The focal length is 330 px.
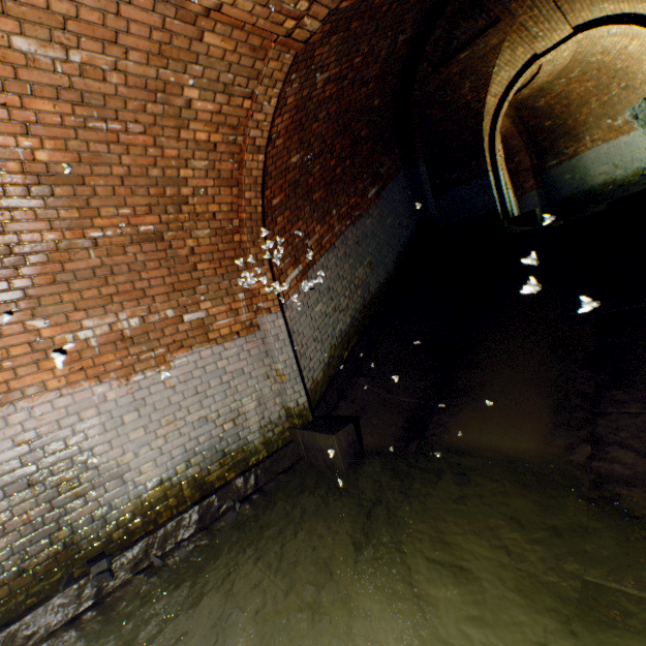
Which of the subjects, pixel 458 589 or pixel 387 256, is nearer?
pixel 458 589

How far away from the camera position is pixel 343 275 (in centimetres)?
568

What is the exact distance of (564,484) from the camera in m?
2.87

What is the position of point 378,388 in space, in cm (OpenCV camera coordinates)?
(84, 97, 499)

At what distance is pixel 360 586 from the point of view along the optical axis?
286 cm

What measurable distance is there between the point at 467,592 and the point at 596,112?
15567 mm

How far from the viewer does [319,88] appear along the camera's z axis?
14.6 feet

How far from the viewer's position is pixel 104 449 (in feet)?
10.5

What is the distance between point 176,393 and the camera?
368 cm

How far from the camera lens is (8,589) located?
8.76 feet

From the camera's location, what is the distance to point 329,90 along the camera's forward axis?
471 cm

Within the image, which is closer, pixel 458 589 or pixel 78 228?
pixel 458 589

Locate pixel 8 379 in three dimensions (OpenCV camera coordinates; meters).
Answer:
(-2.67, 0.48, 2.80)

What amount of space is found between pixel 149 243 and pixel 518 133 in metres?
15.0

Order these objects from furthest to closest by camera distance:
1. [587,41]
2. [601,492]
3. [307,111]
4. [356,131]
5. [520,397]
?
[587,41]
[356,131]
[307,111]
[520,397]
[601,492]

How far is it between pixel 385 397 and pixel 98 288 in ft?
12.4

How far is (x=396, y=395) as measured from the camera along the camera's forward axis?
4760mm

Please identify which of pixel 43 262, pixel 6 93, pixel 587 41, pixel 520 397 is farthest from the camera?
pixel 587 41

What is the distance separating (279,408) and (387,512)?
5.96 ft

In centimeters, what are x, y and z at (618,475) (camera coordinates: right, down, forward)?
(229, 118, 259)

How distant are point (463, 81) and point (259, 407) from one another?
1056 centimetres

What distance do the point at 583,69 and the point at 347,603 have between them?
15432mm

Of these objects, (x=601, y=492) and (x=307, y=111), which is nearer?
(x=601, y=492)
